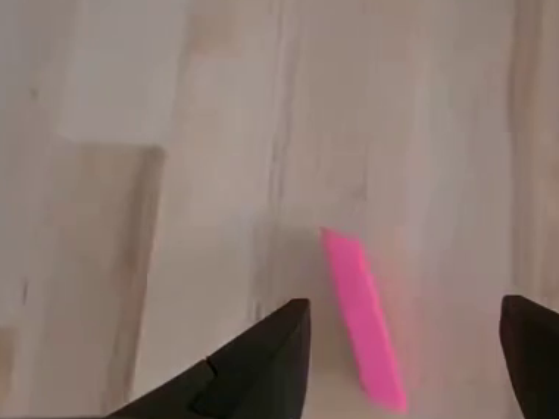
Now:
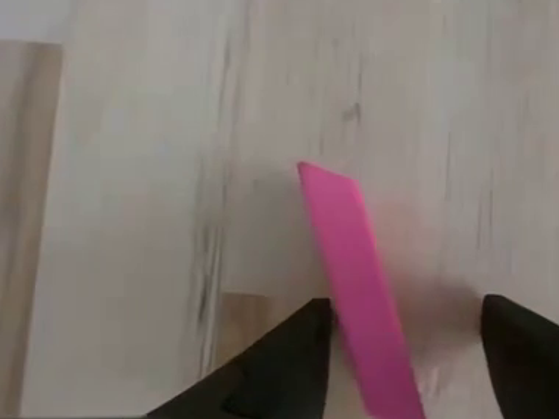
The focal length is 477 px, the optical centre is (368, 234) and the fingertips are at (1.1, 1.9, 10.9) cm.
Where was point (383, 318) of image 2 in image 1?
[379, 341]
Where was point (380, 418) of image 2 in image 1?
[376, 402]
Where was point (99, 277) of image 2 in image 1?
[185, 308]
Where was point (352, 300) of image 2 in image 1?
[358, 328]
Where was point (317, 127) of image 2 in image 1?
[335, 201]
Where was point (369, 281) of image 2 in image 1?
[370, 315]
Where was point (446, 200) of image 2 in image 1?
[426, 255]
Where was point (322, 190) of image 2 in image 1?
[338, 250]
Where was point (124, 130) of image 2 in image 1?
[203, 207]
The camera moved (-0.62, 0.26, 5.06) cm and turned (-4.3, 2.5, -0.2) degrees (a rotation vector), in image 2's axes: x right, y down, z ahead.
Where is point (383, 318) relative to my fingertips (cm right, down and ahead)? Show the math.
Same point in image 1: (379, 341)
Lens distortion: small
With the camera's turn undone = (379, 341) rotated by (4.3, -2.5, 0.2) degrees = (358, 304)
Disparity in x = 358 - 383 = -25 px
Pixels from centre = 358 - 368 = -10 px
Depth = (focal length * move right - pixels from centre * move ahead) / disparity = (477 * (-0.62) - (-10) * 5.06) / (-25) = (-295.74 - (-50.6)) / (-25) = -245.14 / (-25) = 9.8 cm
Right of the camera = (x - centre x) * depth / focal length = (383 - 368) * 9.8 / 477 = 0.3 cm
Down from the camera = (y - centre y) * depth / focal length = (318 - 234) * 9.8 / 477 = 1.7 cm
Offset = (right, down, depth) - fingertips = (0.3, 1.7, 9.8) - (1.1, 1.9, 10.9) = (-0.8, -0.2, -1.1) cm
Between the fingers? yes
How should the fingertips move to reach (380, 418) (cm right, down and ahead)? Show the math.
Same point in image 1: (376, 402)
Lens distortion: small
With the camera's turn undone = (376, 402) rotated by (4.3, -2.5, 0.2) degrees = (355, 363)
Disparity in y = 363 - 418 = -55 px
Pixels from centre = 363 - 234 = 129 px
Depth = (focal length * move down - pixels from centre * move ahead) / disparity = (477 * 0.26 - 129 * 5.06) / (-55) = (124.02 - 652.74) / (-55) = -528.72 / (-55) = 9.6 cm
Right of the camera = (x - centre x) * depth / focal length = (380 - 368) * 9.6 / 477 = 0.2 cm
Down from the camera = (y - centre y) * depth / focal length = (418 - 234) * 9.6 / 477 = 3.7 cm
Offset = (right, down, depth) - fingertips = (0.2, 3.7, 9.6) - (1.1, 1.9, 10.9) = (-0.9, 1.8, -1.3) cm
Between the fingers? maybe
